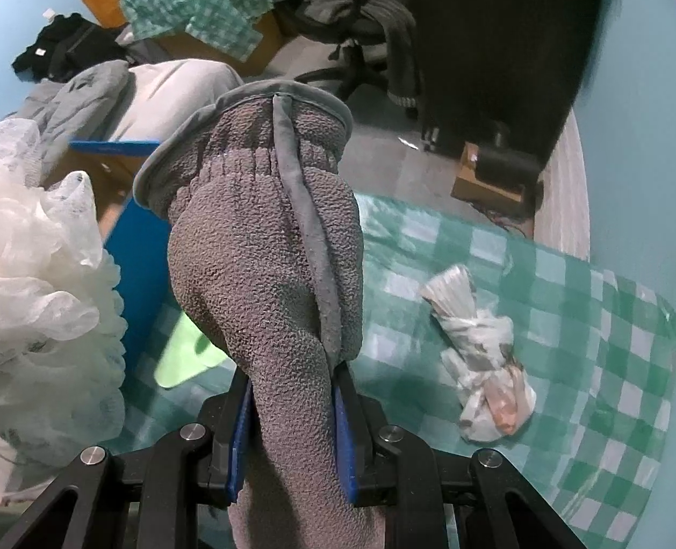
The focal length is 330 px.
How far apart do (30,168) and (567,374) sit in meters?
1.34

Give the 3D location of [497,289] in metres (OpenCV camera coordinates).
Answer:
(0.148, 0.013, 0.281)

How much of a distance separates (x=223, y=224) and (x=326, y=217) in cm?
3.3

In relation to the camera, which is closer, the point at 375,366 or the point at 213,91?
the point at 375,366

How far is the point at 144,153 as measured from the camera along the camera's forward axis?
11.45 inches

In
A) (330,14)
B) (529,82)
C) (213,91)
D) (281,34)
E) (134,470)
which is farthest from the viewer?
(281,34)

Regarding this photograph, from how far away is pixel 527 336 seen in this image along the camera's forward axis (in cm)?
26.1

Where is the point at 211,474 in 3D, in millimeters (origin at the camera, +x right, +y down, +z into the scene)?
(-26, 44, 59)

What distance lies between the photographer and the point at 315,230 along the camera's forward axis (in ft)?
0.33

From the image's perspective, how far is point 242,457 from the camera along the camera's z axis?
0.07 metres

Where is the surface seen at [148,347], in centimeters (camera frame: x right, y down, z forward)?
(-20.5, 7.9, 31.3)

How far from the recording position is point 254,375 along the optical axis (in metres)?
0.09

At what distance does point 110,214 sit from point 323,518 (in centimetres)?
48.7

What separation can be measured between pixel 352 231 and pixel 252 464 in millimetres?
80

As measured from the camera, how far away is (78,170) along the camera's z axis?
0.35m

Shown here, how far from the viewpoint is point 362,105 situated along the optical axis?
52.91 inches

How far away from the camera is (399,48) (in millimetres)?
922

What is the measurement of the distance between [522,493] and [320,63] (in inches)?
74.89

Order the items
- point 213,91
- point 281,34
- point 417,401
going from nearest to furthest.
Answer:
1. point 417,401
2. point 213,91
3. point 281,34

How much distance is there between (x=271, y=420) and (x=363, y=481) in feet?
0.11

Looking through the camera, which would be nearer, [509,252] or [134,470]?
[134,470]

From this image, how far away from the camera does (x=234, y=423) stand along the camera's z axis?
75 millimetres
